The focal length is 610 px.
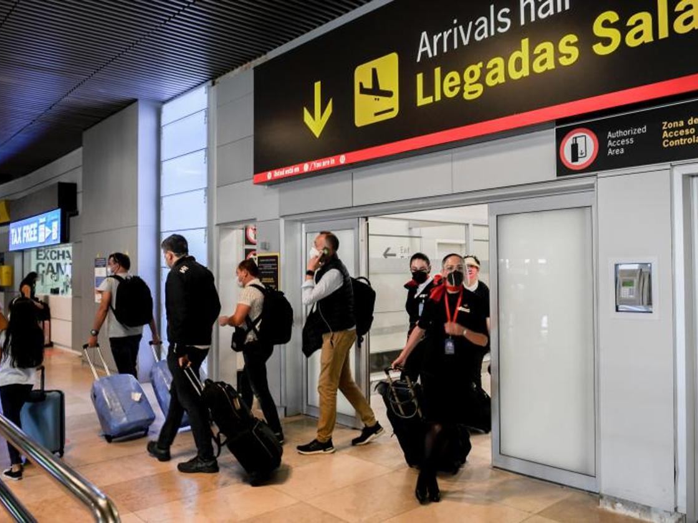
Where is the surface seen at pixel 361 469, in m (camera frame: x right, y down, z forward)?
(0.08, 1.44, 4.24)

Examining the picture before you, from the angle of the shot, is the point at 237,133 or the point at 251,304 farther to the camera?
the point at 237,133

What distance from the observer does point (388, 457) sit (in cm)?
450

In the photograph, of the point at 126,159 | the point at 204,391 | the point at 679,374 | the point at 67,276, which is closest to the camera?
the point at 679,374

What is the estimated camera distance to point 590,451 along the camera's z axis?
3.75 meters

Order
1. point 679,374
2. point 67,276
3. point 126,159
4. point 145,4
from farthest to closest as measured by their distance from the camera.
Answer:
point 67,276, point 126,159, point 145,4, point 679,374

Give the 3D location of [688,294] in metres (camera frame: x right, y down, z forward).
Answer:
(1.79, 0.18, 3.23)

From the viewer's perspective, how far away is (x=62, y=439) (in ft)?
14.9

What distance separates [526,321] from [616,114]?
1.41m

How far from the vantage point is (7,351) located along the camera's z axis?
412 cm

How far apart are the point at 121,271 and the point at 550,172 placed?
12.9ft

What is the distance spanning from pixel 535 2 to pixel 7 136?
31.4ft

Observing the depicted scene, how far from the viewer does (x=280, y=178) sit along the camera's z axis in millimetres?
5765

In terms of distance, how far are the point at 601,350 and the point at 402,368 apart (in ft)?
4.06

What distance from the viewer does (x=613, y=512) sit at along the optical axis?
3419 mm

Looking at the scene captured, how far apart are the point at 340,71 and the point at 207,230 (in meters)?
2.68

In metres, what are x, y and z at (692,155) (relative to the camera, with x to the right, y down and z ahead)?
(1.75, -0.54, 3.13)

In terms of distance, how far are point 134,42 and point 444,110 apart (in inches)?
140

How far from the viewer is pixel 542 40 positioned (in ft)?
12.2

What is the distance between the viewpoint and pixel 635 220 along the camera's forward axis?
3.35 metres

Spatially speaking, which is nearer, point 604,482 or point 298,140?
point 604,482

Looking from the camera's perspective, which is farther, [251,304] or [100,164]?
[100,164]

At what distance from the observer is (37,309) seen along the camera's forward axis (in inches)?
168
